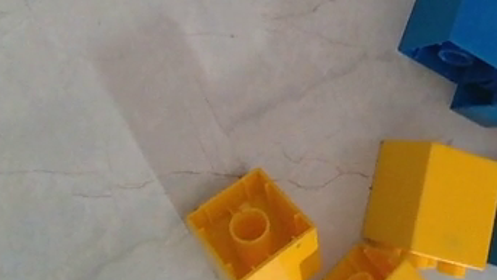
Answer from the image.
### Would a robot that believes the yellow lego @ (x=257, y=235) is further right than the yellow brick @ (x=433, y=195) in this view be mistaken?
Yes.

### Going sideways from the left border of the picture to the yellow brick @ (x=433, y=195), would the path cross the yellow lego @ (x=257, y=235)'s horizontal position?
Yes.

